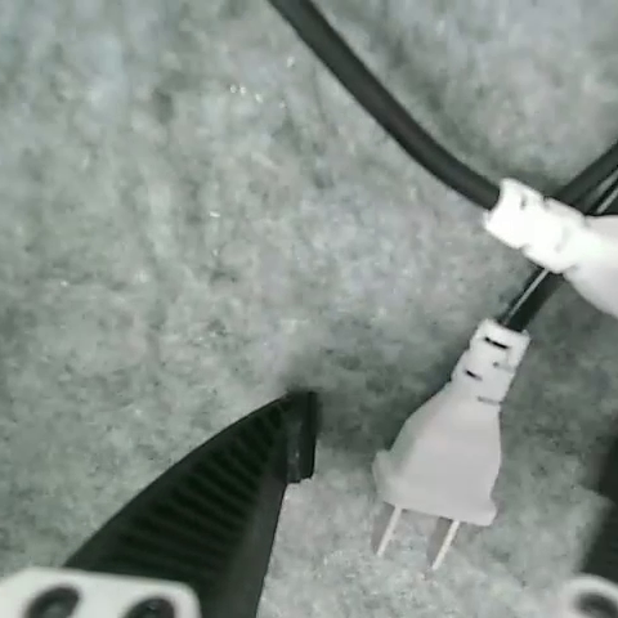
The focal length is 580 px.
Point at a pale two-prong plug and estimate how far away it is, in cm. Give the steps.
Location: (446, 458)
Opposite edges: (399, 431), (501, 451)
Apparent size = sqrt((501 - 399)^2 + (451 - 431)^2) = 104 px
Real size ≈ 2.0 cm
Distance = focal length * real size / apparent size = 580 * 2.0 / 104 = 11.2 cm
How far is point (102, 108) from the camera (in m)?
0.093
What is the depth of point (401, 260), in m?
0.103
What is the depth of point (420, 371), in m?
0.112
